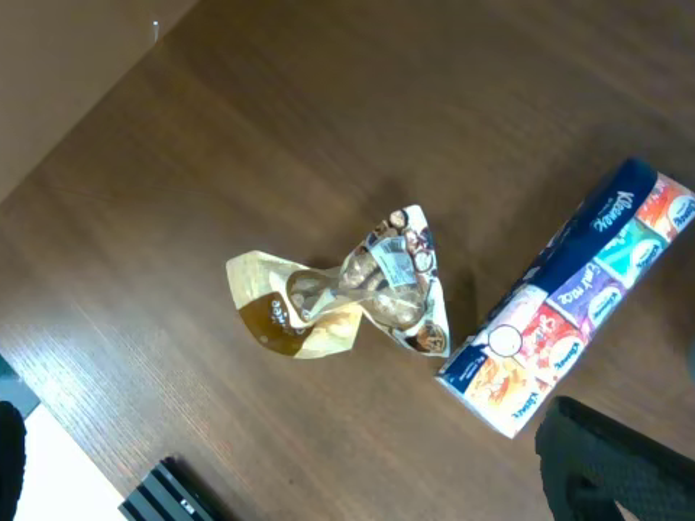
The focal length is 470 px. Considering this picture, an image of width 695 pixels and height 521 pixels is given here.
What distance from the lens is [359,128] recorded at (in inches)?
20.80

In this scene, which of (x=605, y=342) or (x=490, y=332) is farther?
(x=605, y=342)

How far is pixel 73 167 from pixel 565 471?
1.966 feet

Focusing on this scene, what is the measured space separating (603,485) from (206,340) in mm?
455

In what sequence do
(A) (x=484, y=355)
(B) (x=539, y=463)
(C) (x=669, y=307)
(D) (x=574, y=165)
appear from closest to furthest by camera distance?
1. (B) (x=539, y=463)
2. (A) (x=484, y=355)
3. (C) (x=669, y=307)
4. (D) (x=574, y=165)

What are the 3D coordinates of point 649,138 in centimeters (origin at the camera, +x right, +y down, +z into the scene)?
(31.0, -12.6, 51.2)

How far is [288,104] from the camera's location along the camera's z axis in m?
0.538

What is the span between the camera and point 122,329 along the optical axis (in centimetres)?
48.9

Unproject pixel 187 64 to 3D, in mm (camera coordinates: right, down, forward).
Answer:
(-196, -239, 556)

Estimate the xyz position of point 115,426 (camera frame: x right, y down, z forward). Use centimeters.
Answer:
(-24.3, 17.3, 46.7)

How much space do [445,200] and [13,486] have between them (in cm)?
47.1

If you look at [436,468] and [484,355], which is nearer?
[484,355]

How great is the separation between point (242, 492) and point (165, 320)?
0.629 feet

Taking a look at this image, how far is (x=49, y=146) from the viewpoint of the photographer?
53.2 centimetres

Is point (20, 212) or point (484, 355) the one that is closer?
point (484, 355)

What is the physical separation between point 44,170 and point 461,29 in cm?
51.9

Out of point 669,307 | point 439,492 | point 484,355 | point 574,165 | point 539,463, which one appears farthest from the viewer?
point 574,165

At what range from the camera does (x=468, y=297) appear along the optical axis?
1.586ft

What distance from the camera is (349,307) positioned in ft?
1.446

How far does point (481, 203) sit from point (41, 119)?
0.494 meters

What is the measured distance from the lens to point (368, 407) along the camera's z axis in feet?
1.523

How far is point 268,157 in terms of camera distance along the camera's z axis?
0.525 metres

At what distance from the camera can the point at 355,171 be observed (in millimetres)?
517
